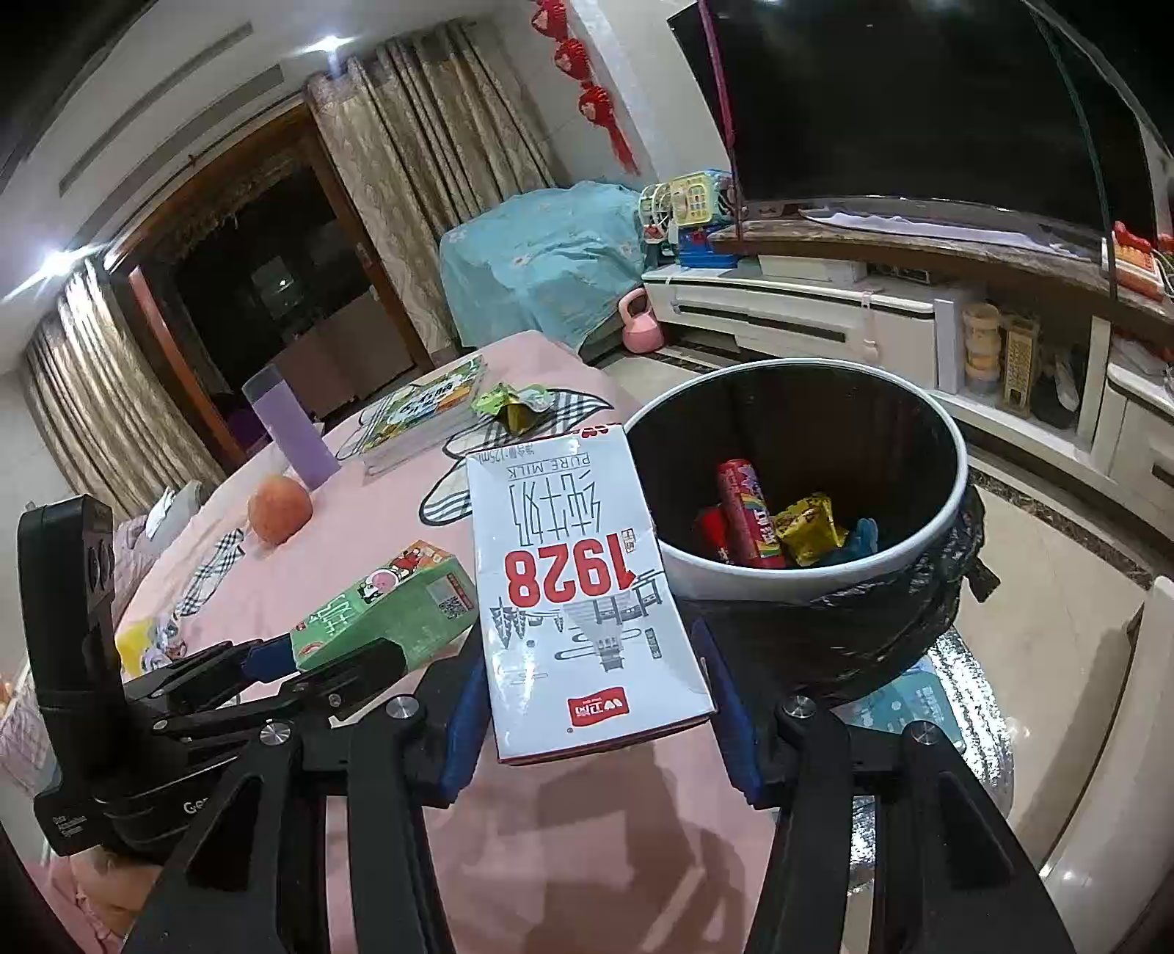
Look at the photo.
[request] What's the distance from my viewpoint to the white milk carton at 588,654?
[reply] around 97 mm
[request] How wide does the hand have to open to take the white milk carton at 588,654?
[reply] around 44 mm
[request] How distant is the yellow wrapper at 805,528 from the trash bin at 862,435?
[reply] around 79 mm
